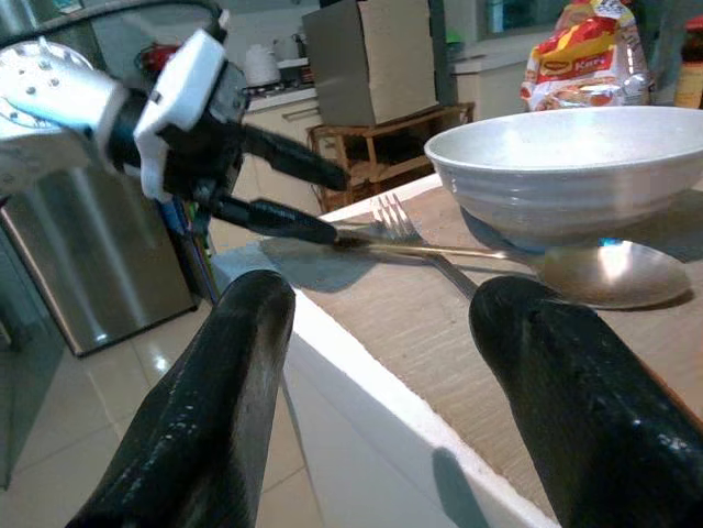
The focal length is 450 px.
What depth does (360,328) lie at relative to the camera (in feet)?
0.731

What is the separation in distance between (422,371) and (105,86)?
21.6 centimetres

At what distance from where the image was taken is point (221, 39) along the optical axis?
221mm

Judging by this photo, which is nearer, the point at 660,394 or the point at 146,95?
the point at 660,394

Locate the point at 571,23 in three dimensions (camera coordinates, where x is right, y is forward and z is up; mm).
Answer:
(210, 416, 219)

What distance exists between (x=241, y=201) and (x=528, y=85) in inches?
13.35

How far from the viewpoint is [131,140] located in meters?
0.239

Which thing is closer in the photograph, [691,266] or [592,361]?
[592,361]

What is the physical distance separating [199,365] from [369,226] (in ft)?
0.928

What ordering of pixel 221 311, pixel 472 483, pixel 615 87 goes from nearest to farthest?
1. pixel 221 311
2. pixel 472 483
3. pixel 615 87

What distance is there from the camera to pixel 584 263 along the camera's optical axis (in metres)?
0.230

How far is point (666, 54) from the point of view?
1.458 feet

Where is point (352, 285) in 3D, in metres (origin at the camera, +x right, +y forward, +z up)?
(0.002, 0.264, -0.017)

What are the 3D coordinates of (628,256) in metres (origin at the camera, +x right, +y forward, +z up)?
(0.140, 0.221, 0.000)

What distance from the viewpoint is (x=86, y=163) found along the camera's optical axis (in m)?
0.256

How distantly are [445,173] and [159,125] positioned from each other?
15.2 cm

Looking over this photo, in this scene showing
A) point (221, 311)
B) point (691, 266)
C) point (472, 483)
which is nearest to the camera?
point (221, 311)

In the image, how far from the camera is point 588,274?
0.738ft

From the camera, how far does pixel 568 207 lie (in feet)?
0.673

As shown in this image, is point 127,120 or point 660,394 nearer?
point 660,394

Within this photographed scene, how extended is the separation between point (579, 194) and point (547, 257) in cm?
5.5

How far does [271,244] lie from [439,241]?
125 mm

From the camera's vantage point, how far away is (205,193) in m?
0.243
